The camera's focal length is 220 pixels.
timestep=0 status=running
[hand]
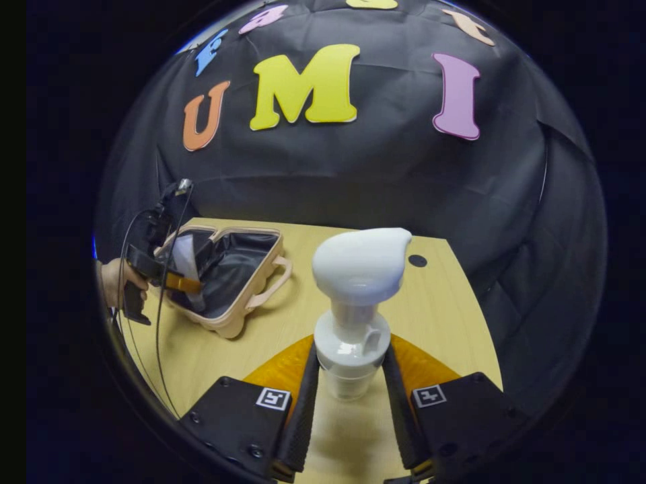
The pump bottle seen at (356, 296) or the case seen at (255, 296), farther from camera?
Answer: the case
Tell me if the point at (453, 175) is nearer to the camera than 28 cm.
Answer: no
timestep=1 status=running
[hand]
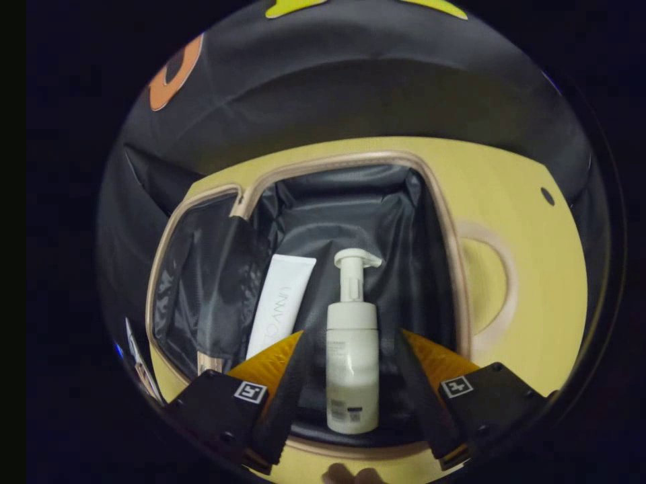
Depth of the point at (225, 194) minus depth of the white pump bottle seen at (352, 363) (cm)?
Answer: 18.9 cm
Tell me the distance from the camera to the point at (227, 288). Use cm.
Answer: 21.7 cm
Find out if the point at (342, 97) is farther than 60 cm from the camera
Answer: no
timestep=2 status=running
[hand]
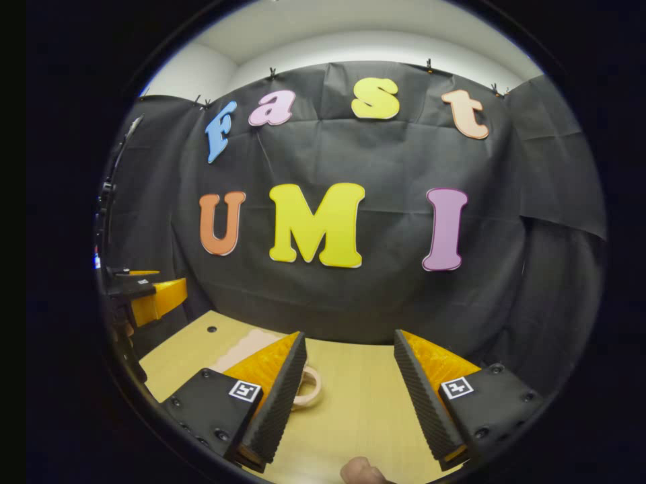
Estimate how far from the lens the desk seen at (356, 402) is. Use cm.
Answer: 48.0 cm
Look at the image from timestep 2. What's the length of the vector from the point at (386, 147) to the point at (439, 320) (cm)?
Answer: 76.8 cm
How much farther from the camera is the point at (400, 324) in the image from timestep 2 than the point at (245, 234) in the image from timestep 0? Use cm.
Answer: 14.8 cm
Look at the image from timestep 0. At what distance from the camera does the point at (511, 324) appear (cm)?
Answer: 69.4 cm
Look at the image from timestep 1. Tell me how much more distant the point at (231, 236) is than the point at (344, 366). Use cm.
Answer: 11.1 cm
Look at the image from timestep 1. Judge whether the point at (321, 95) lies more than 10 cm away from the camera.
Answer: yes
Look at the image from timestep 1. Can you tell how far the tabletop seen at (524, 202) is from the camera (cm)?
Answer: 25.5 cm
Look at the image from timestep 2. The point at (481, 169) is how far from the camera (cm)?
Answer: 62.9 cm
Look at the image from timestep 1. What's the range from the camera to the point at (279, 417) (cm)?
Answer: 5.9 cm
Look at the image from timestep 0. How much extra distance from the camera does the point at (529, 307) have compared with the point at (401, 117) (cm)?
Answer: 9.5 cm
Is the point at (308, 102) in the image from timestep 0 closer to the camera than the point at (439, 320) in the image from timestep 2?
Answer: yes
